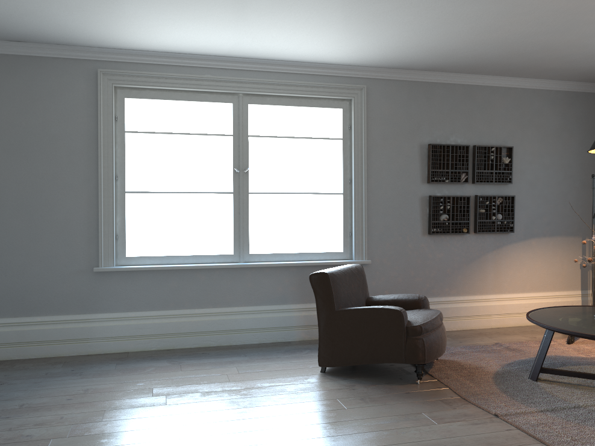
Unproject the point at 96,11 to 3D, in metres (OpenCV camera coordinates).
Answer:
(-1.48, -1.56, 3.93)

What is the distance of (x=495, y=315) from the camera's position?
5.82 m

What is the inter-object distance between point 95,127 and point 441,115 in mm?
3488

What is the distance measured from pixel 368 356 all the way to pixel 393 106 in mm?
2760

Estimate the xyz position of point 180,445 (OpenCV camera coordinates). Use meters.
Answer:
(-0.62, 1.18, 2.86)

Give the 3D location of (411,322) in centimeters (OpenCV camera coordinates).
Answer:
(83, 73, 389)

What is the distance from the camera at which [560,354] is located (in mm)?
4568

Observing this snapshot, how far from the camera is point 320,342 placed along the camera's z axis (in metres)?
4.14

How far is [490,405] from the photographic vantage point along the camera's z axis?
3.39 meters

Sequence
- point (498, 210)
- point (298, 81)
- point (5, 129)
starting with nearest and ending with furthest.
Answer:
point (5, 129)
point (298, 81)
point (498, 210)

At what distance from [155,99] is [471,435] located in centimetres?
386

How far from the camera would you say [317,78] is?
5346mm

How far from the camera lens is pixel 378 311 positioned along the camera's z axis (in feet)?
12.9

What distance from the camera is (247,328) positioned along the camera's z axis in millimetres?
5144

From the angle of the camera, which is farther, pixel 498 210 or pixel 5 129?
pixel 498 210

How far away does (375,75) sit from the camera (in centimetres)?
548

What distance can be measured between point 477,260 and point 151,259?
3.42 meters

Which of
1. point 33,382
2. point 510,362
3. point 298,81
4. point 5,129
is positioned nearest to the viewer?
point 33,382

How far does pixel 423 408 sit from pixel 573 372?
1.24 m

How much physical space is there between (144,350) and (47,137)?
2098 millimetres

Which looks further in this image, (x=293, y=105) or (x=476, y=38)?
(x=293, y=105)

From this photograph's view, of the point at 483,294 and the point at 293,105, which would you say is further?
the point at 483,294

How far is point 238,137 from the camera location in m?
5.19
